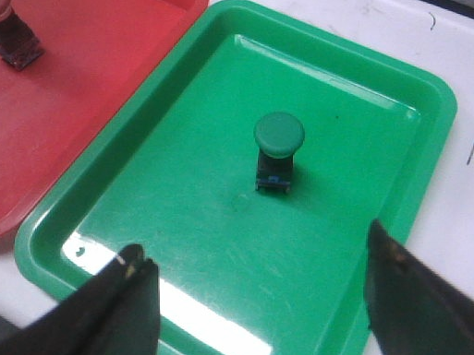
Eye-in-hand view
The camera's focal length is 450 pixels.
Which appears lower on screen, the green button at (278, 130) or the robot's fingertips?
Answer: the robot's fingertips
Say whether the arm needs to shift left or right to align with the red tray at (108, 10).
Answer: left
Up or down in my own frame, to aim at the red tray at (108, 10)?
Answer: up
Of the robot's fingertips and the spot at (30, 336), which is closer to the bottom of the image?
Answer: the spot at (30, 336)
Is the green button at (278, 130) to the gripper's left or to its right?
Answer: right
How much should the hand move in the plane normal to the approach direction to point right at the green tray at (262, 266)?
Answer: right 5 mm, then down 143 mm
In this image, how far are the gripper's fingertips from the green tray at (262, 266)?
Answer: 251 mm
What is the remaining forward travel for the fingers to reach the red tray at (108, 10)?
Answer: 416 mm
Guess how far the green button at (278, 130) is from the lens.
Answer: 337 mm
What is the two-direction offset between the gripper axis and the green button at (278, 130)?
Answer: right 16 mm, then down 34 mm
